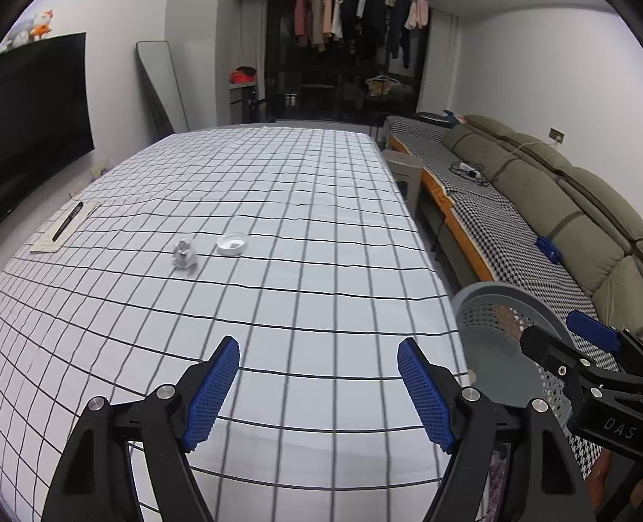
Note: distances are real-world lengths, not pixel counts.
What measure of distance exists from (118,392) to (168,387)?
0.173 m

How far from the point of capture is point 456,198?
1253mm

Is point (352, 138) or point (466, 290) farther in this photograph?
point (352, 138)

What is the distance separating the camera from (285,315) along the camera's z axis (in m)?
0.248

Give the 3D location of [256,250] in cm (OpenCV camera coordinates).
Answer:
(-8.1, -1.3, 32.0)

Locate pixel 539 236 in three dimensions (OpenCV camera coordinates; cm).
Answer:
(115.5, -14.5, 103.0)

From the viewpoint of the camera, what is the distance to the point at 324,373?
203mm

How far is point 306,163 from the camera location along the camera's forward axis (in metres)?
0.584

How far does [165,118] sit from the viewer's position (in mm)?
1756

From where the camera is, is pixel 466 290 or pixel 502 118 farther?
pixel 502 118

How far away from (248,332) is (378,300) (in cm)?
13.7

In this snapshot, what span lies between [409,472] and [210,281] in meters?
0.267

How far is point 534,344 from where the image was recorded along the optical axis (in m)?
0.107

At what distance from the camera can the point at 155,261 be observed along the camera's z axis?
292 mm

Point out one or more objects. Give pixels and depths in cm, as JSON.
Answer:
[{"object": "crumpled paper", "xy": [185, 254], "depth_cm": 26.8}, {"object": "tabletop", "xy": [302, 226], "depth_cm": 36.9}, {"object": "white lid", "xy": [232, 244], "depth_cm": 32.7}]

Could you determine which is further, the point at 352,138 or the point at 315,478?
the point at 352,138

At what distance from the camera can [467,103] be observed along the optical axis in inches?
100.66

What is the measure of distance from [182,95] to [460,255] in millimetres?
2497
